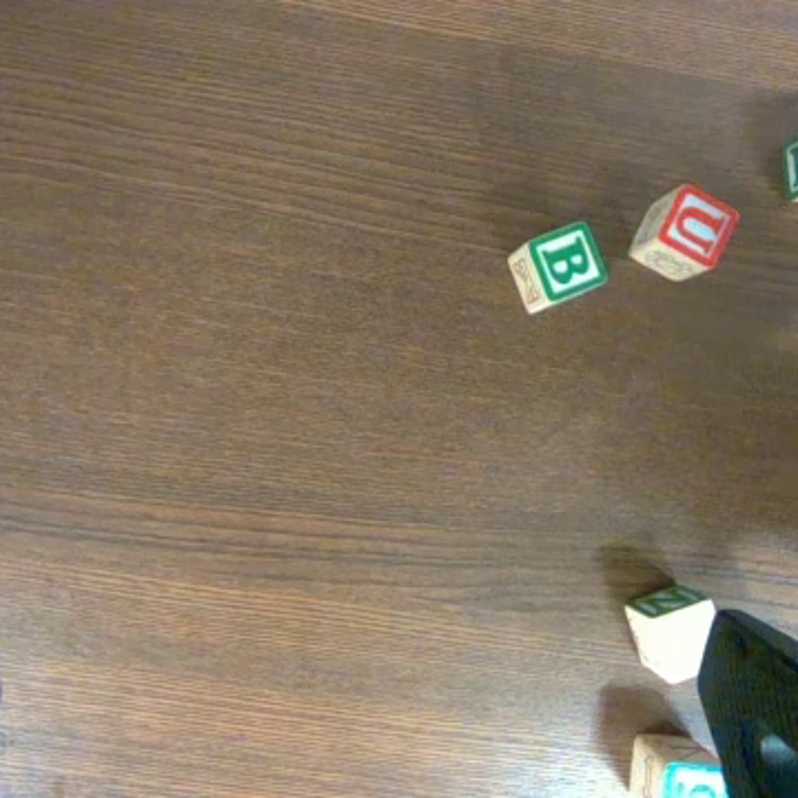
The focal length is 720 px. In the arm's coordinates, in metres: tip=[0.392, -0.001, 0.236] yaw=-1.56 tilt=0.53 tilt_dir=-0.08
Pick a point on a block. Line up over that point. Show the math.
Block: pixel (690, 220)
Spot straight below the gripper: (324, 509)
Error right in the picture ≈ 0.163 m
Error up in the picture ≈ 0.131 m
Picture right, in the arm's axes = (cos(yaw), sin(yaw)) = (cos(-1.56), sin(-1.56)) = (0.011, -1.000)
Picture up, in the arm's axes = (-sin(yaw), cos(yaw)) = (1.000, 0.011)
Move = error right × picture right + error up × picture up = 0.163 × (0.011, -1.000) + 0.131 × (1.000, 0.011) = (0.133, -0.162) m
Goal = tip + move = (0.392, -0.001) + (0.133, -0.162) = (0.525, -0.163) m
Length of the move = √(0.133² + (-0.162)²) = 0.210 m
Lined up to begin with (within 0.02 m)? 0.210 ≥ 0.02, so no
